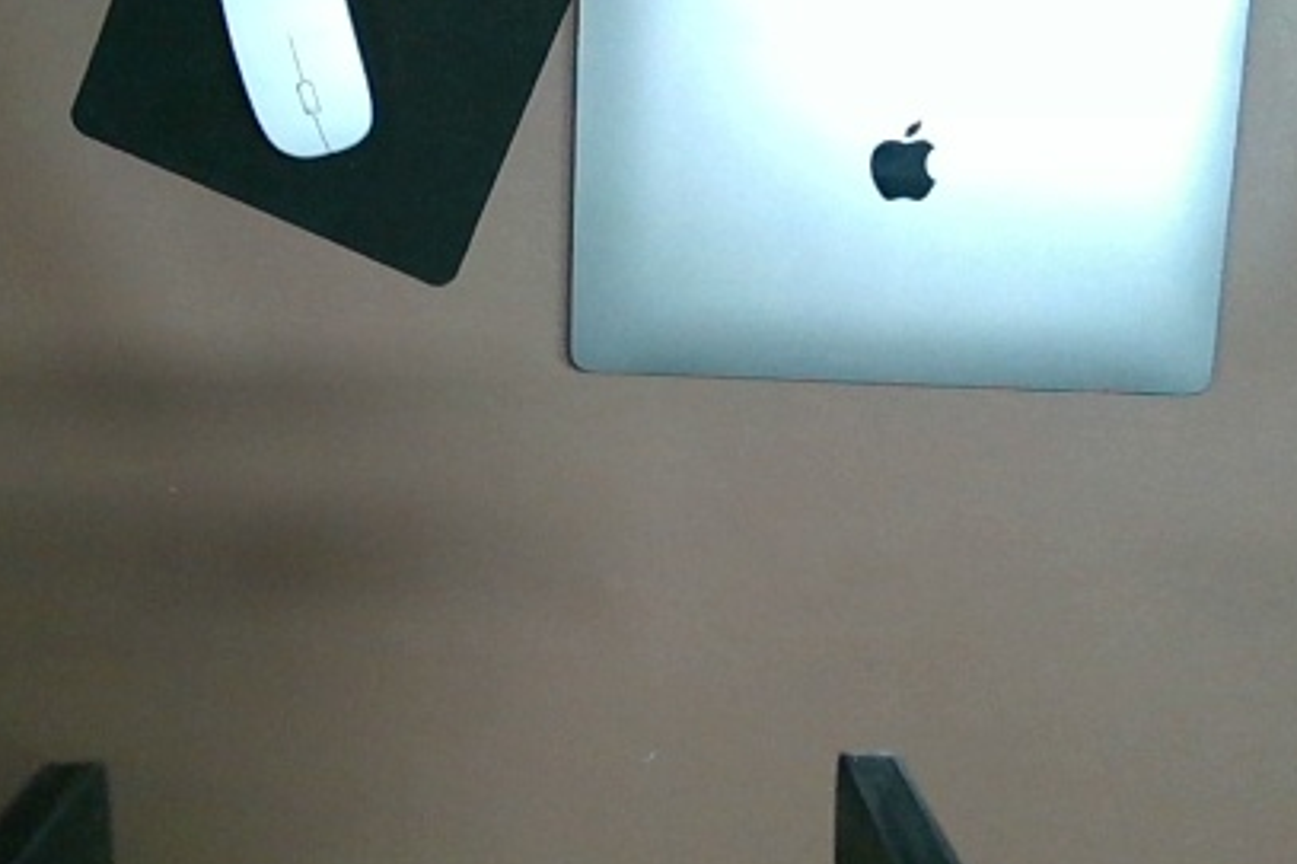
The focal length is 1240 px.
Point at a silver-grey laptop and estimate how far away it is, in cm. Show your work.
Position in the image: (884, 151)
Edge pixels: (578, 148), (1231, 164)
Apparent span = √((1231 − 578)² + (164 − 148)²) = 653 px
Actual span ≈ 29.9 cm
Distance from the camera = focal length × actual span / apparent span = 1240 × 29.9 / 653 = 56.8 cm
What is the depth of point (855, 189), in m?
0.575
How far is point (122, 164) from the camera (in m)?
0.606
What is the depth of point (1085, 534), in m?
0.594
